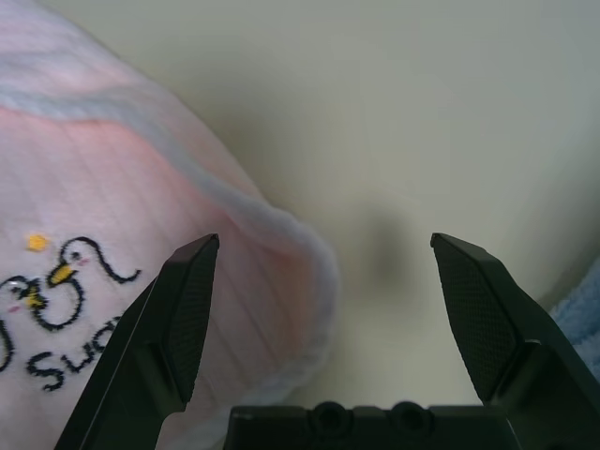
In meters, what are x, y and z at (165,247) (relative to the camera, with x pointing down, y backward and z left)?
(0.009, -0.147, 0.052)

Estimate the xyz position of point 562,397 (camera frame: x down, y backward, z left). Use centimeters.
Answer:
(3.3, -7.0, -5.1)

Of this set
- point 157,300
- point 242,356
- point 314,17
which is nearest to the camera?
point 157,300

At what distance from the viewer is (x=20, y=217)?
147 millimetres

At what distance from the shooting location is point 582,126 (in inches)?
7.19

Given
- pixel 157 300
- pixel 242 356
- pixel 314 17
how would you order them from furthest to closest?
pixel 314 17
pixel 242 356
pixel 157 300

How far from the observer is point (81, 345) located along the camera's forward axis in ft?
0.441

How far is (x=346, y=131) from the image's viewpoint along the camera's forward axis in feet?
0.570

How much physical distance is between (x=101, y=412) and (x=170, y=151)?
10.6 centimetres

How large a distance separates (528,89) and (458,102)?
0.039m

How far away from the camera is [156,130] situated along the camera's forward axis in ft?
0.493

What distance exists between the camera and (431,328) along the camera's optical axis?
0.150 meters

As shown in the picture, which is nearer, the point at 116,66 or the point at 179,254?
the point at 179,254

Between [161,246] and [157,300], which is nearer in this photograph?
[157,300]

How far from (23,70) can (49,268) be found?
0.091 m

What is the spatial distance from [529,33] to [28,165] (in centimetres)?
25.6

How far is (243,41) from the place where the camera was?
0.607ft

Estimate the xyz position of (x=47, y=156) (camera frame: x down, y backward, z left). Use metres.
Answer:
(-0.029, -0.156, 0.105)

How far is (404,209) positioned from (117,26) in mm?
166

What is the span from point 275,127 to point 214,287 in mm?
78

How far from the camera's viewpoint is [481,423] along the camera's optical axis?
63 millimetres

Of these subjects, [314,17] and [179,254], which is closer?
[179,254]

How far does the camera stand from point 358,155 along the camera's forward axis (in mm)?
171
